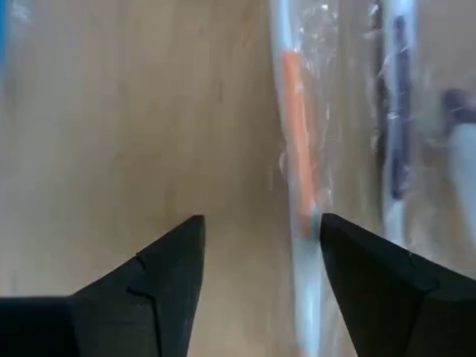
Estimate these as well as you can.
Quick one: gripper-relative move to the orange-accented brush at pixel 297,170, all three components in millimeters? For the jaws to reach the orange-accented brush at pixel 297,170, they need to travel 9mm right, 19mm up and 8mm forward.
